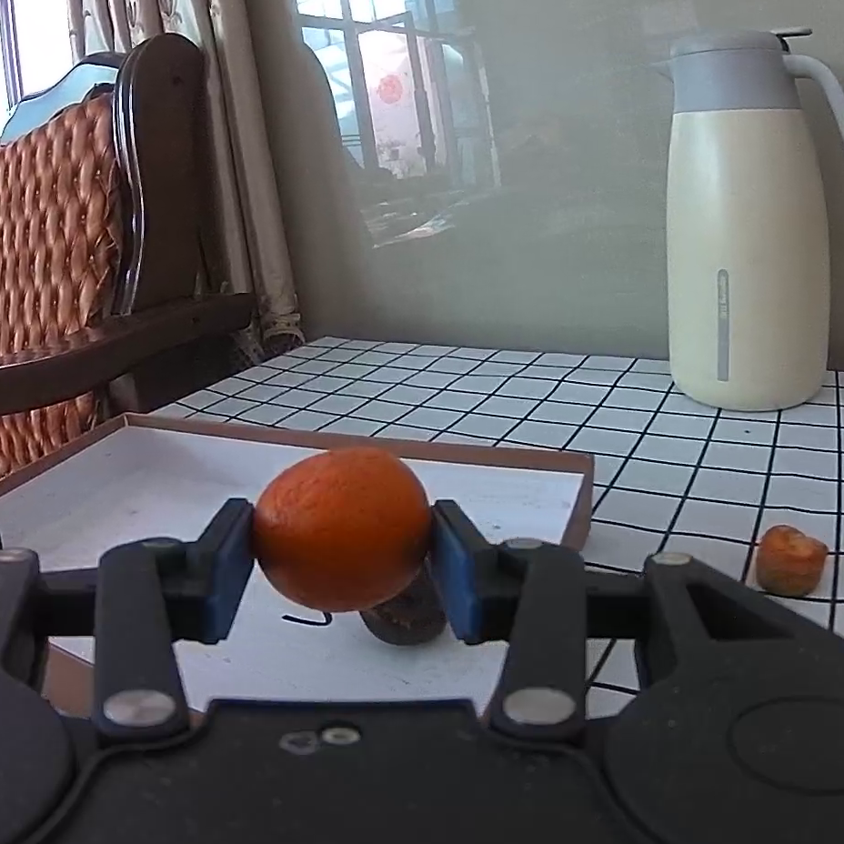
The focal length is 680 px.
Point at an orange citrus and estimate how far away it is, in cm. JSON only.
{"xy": [343, 528], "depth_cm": 12.1}
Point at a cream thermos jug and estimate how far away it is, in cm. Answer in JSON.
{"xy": [750, 246], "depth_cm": 40.2}
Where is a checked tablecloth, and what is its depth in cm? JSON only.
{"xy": [678, 465], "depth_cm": 38.6}
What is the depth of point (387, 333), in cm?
80.7
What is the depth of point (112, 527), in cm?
41.1
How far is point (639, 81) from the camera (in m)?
0.54
